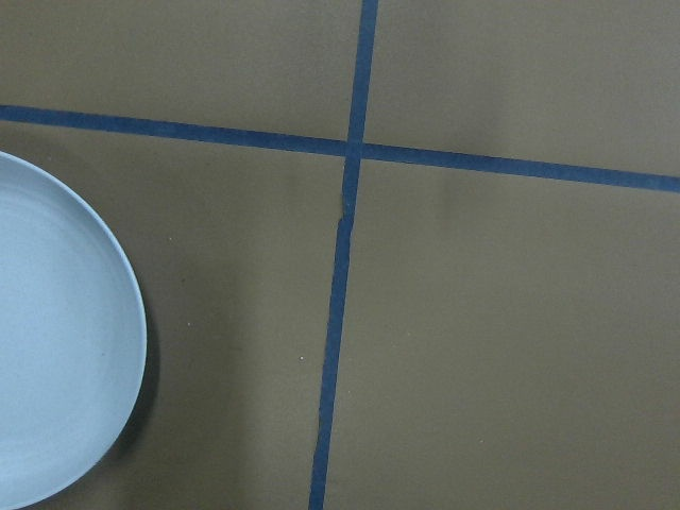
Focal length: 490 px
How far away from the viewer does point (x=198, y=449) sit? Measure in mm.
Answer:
332 mm
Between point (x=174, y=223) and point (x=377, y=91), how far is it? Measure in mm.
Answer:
157 mm
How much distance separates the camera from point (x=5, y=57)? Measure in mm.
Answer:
307 mm
